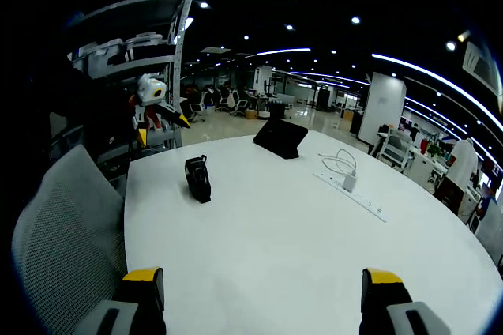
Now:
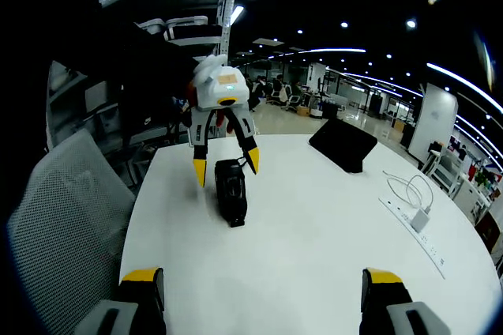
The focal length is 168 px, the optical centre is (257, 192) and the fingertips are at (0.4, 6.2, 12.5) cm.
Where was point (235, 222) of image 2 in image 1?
[204, 199]
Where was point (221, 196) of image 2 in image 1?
[192, 183]
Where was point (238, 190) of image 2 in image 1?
[204, 176]
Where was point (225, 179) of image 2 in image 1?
[194, 170]
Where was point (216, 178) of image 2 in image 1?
[187, 172]
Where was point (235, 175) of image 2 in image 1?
[200, 166]
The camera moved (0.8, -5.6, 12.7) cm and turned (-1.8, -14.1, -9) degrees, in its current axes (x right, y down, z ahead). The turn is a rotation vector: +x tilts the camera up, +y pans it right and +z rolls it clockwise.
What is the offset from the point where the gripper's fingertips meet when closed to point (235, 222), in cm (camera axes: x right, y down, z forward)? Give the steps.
In image 1: (204, 199)
Lens distortion: small
Without the rotation = (204, 199) rotated by (1.8, 14.1, 9) degrees = (247, 189)
Parallax in y = 189 - 222 = -33 px
Pixels from centre = 189 - 192 = -3 px
Depth = (focal length * move down - pixels from centre * move ahead) / parallax = (168 * (-5.6) - (-3) * 12.7) / (-33) = (-940.8 - (-38.1)) / (-33) = -902.7 / (-33) = 27.4 cm
Right of the camera = (x - centre x) * depth / focal length = (235 - 257) * 27.4 / 168 = -3.6 cm
Down from the camera = (y - centre y) * depth / focal length = (222 - 192) * 27.4 / 168 = 4.9 cm
From the fingertips = (right, down, depth) - fingertips = (-3.6, 4.9, 27.4) - (0.4, 6.2, 12.5) = (-4.0, -1.3, 14.9) cm
Between the fingers? no
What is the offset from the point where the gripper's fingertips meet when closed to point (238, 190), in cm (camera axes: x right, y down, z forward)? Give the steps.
In image 1: (204, 176)
Lens distortion: too large to triangulate
Estimated depth ≈ 25.9 cm
Right of the camera = (x - centre x) * depth / focal length = (238 - 257) * 25.9 / 168 = -2.9 cm
Down from the camera = (y - centre y) * depth / focal length = (190 - 192) * 25.9 / 168 = -0.3 cm
From the fingertips = (right, down, depth) - fingertips = (-2.9, -0.3, 25.9) - (0.4, 6.2, 12.5) = (-3.3, -6.5, 13.4) cm
Between the fingers? no
